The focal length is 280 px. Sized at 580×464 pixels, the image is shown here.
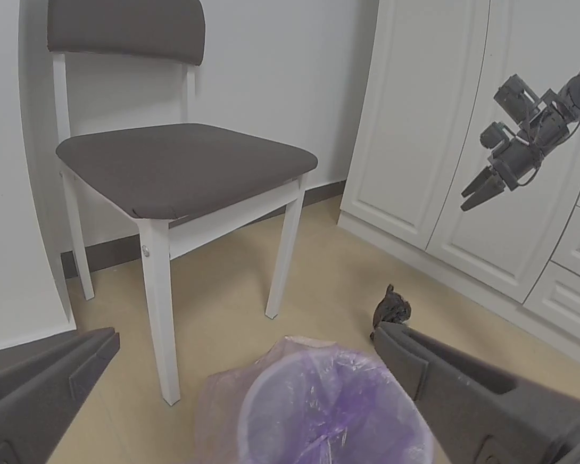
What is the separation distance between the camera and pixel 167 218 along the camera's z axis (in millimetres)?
256

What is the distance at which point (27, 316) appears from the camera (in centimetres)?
35.1

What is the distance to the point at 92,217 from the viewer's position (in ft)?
2.047

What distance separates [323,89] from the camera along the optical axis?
3.608 feet

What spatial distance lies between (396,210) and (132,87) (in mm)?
986

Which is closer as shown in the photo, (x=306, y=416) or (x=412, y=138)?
(x=306, y=416)

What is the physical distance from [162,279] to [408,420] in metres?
0.357

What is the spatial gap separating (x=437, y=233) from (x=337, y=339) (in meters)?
0.555

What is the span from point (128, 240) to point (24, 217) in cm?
45.2

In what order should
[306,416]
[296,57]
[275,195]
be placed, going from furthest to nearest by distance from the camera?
[296,57] → [275,195] → [306,416]

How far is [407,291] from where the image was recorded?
93.6 centimetres

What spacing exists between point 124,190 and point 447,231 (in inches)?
39.72

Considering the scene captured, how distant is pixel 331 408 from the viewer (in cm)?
36.0

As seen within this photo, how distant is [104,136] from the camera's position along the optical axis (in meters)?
0.416

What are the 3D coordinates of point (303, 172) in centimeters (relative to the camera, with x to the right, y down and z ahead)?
(2.5, -10.3, 47.9)

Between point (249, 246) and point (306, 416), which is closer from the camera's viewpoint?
point (306, 416)

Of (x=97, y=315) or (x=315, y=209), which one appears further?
(x=315, y=209)

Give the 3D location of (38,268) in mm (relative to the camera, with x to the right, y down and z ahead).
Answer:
(-411, 77, 342)

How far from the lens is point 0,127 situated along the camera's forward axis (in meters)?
0.220

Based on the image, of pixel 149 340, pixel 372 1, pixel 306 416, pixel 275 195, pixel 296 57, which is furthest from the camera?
pixel 372 1

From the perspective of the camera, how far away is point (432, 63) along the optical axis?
0.786 meters

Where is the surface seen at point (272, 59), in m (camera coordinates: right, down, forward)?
(-0.042, -0.586, 0.831)

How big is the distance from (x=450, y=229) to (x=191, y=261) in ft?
2.926
